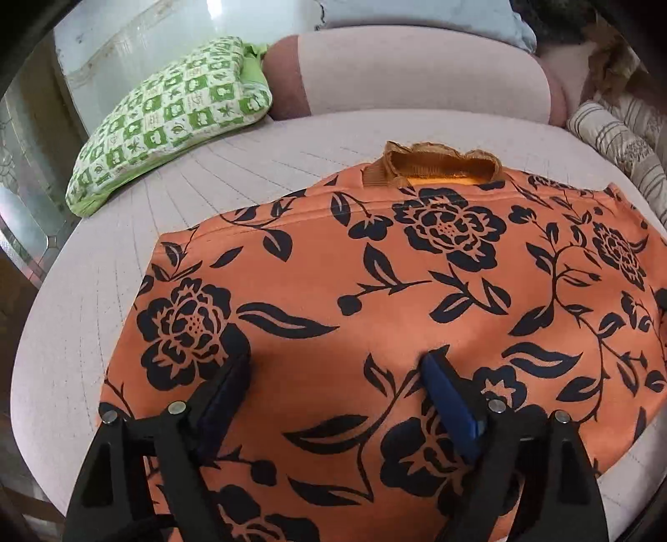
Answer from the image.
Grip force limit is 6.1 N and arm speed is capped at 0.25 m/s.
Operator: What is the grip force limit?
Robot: 6.1 N
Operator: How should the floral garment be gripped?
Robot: gently, pinching the fabric without tearing it
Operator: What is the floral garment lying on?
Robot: the pale quilted surface
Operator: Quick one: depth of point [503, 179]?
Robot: 180 mm
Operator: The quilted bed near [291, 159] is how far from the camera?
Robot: 295 mm
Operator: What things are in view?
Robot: An orange garment with black flowers, a green-and-white patterned pillow, a pale bolster with darker ends, and other fabrics on a pale quilted surface.
